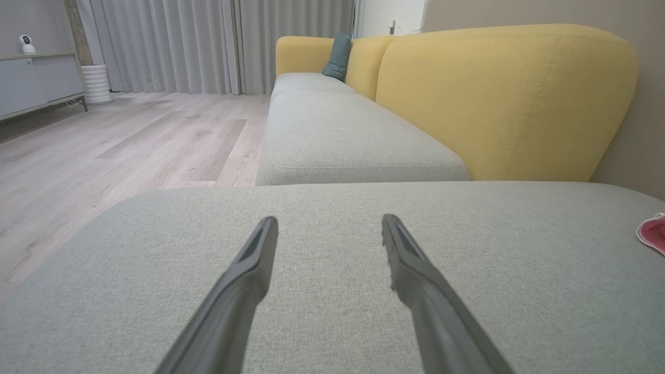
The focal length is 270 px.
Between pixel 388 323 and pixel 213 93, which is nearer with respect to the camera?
pixel 388 323

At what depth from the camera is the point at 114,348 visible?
188mm

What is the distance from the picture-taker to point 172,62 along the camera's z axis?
3.231m

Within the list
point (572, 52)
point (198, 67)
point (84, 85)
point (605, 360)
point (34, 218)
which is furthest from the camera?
point (198, 67)

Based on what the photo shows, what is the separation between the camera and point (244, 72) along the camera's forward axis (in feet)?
11.209

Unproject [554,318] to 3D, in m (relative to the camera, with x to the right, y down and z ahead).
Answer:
(0.203, 0.120, 0.229)

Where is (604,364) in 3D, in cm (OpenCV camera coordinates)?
(22.1, 14.4, 19.5)

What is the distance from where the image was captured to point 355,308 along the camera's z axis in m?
0.230

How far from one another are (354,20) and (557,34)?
3.230m

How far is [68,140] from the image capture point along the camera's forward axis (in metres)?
1.628

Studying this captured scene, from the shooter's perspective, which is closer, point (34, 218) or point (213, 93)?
point (34, 218)

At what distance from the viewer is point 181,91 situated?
3.381 m

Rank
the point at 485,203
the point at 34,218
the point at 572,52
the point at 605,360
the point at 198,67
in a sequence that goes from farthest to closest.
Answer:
the point at 198,67, the point at 34,218, the point at 572,52, the point at 485,203, the point at 605,360

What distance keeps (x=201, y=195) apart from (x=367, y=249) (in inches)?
11.08

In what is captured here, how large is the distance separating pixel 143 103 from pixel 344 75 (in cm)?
210.8

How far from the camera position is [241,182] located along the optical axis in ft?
4.067

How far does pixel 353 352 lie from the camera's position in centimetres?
19.6

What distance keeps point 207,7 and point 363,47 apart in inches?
90.22

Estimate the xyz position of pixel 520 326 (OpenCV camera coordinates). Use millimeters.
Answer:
(165, 122, 221)

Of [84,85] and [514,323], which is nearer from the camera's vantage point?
[514,323]

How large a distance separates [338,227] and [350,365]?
167mm

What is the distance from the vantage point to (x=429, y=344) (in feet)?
0.210

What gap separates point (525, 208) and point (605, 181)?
522 mm
